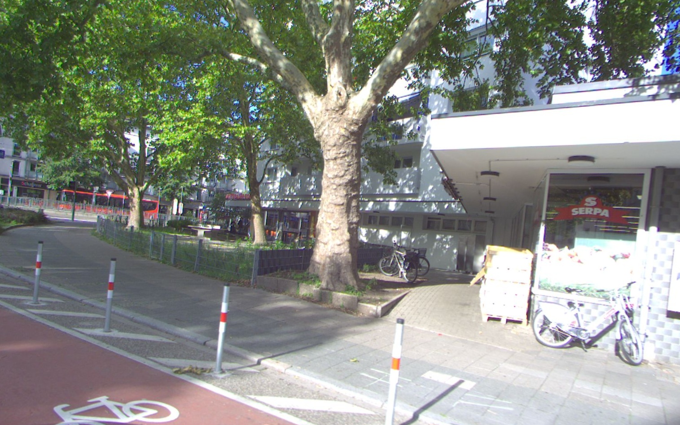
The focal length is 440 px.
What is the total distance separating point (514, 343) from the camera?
7216 mm

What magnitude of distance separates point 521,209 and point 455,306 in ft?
25.4

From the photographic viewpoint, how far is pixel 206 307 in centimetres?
763

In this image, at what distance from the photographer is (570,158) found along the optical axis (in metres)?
7.10

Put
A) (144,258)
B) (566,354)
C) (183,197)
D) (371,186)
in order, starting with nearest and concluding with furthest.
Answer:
(566,354), (144,258), (371,186), (183,197)

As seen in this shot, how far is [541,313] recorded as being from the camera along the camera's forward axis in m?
7.03

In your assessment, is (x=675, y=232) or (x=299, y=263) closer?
(x=675, y=232)

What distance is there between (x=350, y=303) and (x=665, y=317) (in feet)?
16.9

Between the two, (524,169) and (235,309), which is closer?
(235,309)

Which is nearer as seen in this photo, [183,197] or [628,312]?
[628,312]

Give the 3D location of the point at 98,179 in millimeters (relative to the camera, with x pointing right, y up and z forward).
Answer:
(-36529, 4737, 67649)

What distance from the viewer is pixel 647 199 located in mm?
7175

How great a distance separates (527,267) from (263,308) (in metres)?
4.92

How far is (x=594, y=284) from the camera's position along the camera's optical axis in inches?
295

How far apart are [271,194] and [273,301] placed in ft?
101

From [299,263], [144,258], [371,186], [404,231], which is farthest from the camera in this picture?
[371,186]

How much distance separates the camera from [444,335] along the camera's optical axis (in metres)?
7.33

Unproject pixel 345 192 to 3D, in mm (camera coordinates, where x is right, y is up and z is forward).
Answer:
(111, 380, 9018)

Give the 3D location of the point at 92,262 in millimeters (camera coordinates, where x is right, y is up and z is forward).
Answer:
(-6674, -1291, 11859)

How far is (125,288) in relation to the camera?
8.56 meters

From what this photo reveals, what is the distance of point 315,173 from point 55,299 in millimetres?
26026

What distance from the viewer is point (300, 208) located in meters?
31.4

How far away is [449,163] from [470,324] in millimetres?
2956
